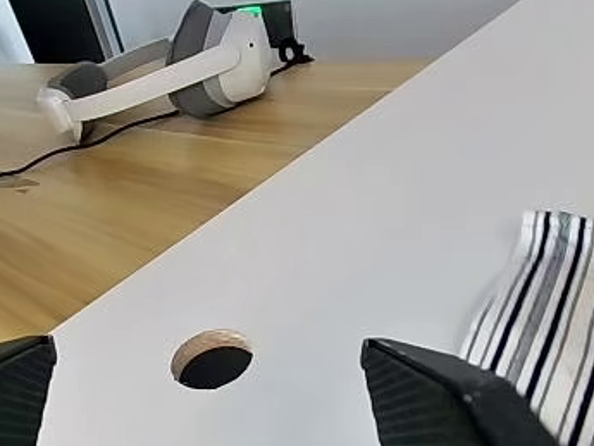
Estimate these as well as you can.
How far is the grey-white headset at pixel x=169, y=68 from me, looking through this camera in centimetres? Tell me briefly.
The camera sees the grey-white headset at pixel x=169, y=68 at a depth of 58.5 centimeters.
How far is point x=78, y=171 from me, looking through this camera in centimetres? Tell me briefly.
The camera sees point x=78, y=171 at a depth of 58.3 centimeters.
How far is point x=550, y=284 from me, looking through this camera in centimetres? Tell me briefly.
The camera sees point x=550, y=284 at a depth of 29.7 centimeters.
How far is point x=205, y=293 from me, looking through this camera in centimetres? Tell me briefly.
The camera sees point x=205, y=293 at a depth of 34.2 centimeters.
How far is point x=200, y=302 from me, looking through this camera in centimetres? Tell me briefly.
The camera sees point x=200, y=302 at a depth of 33.4 centimeters.
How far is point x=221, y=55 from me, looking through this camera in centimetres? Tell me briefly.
The camera sees point x=221, y=55 at a depth of 59.5 centimeters.
